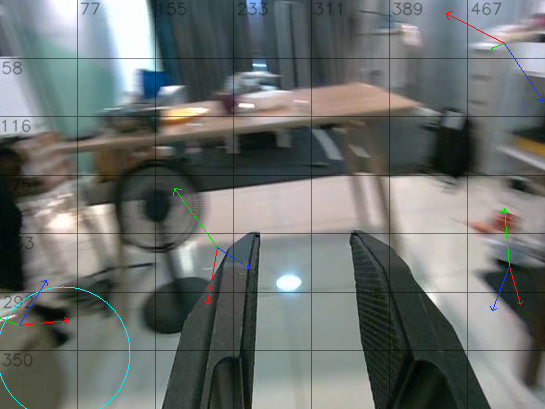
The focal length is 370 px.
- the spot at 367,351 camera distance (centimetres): 8.8
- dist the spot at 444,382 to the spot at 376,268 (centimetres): 2.7
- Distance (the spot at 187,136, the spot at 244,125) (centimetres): 16.6
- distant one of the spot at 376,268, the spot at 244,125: spot at 244,125
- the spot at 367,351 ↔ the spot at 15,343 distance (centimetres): 110.4
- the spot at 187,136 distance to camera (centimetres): 105.5
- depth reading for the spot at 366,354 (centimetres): 9.1
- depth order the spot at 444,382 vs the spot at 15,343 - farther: spot at 15,343
